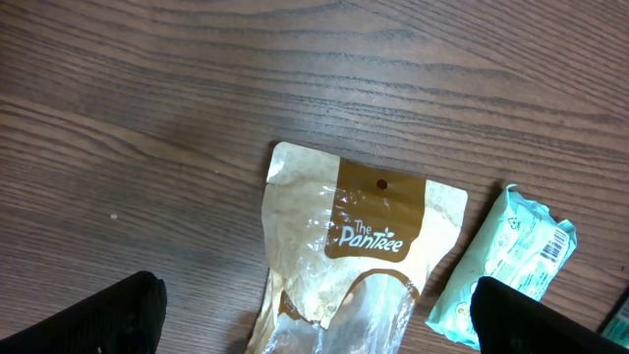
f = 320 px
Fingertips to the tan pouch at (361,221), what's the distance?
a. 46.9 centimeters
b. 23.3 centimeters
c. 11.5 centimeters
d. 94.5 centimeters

c

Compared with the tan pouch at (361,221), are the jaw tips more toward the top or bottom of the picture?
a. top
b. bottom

b

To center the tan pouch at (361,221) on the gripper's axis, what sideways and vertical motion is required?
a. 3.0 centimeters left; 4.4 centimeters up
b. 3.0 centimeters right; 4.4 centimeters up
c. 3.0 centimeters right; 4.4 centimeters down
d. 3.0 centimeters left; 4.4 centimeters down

c

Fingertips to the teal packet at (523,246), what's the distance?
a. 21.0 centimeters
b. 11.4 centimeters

a

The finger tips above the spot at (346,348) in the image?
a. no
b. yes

b

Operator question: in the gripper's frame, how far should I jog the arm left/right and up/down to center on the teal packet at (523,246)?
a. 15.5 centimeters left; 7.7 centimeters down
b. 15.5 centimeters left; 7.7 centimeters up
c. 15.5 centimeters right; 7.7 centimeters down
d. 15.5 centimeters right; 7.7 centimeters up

c

